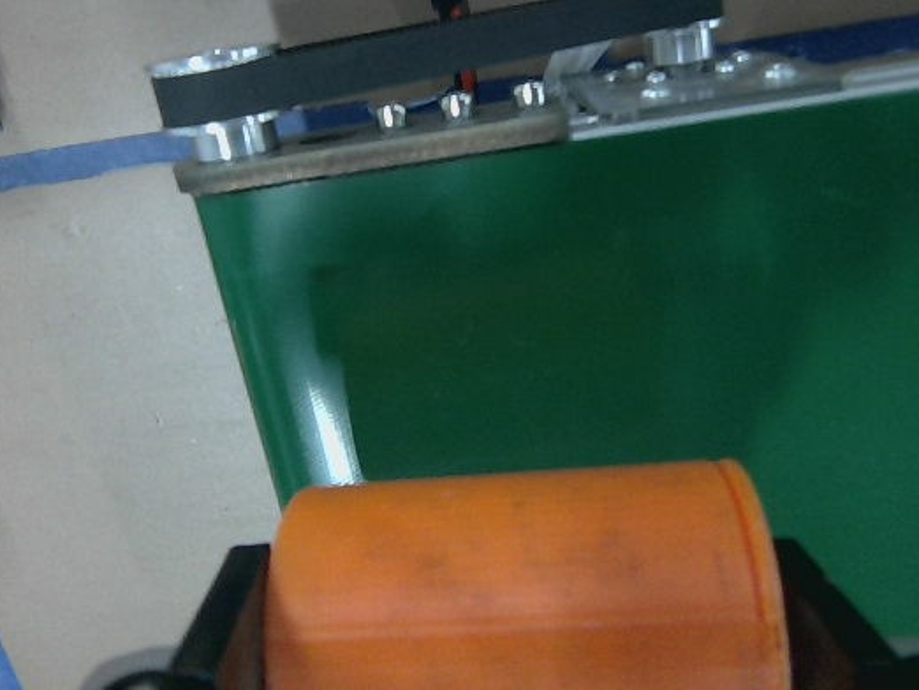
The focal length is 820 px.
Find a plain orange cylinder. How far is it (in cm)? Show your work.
Location: (611, 576)
Edges: (268, 575), (777, 575)
Size in the image = 777 − 268 = 509 px
Actual size ≈ 8.0 cm
Depth = focal length × actual size / size in the image = 820 × 8.0 / 509 = 12.9 cm
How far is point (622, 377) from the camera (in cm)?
17.9
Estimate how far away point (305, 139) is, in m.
0.171
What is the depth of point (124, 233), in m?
0.245
